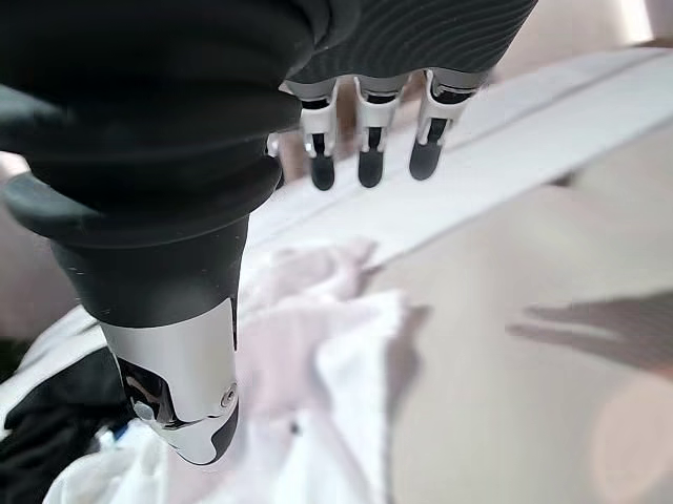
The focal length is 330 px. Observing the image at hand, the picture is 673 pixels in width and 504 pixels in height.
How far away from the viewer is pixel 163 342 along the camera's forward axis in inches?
2.49

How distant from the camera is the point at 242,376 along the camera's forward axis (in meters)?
0.185

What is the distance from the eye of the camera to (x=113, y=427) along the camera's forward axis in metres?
0.242

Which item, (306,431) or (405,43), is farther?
(306,431)

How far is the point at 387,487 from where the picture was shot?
0.424 ft

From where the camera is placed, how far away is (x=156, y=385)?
69mm

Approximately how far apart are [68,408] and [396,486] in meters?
0.267

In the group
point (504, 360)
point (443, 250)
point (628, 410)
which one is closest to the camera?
point (628, 410)

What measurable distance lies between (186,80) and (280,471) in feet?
0.496

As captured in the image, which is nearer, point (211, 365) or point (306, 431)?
point (211, 365)

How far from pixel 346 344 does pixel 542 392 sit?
97 millimetres

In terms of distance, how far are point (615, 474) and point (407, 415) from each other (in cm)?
7.5

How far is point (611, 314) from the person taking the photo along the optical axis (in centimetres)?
16.8

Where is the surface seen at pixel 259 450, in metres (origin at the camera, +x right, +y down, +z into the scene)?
(-0.029, 0.084, 0.151)

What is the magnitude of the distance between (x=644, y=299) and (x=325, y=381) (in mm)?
169

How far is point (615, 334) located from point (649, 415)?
4.8 centimetres

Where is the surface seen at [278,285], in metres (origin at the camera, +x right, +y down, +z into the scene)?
(-0.042, 0.016, 0.311)

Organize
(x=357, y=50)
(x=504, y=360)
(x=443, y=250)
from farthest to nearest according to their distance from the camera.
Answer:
(x=443, y=250) → (x=504, y=360) → (x=357, y=50)

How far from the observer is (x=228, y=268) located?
0.202 feet

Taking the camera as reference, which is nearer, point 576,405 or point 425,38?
point 425,38

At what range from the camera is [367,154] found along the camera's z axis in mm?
182

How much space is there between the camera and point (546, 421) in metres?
0.130

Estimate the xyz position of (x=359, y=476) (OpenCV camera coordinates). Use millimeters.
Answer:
(15, 86, 136)
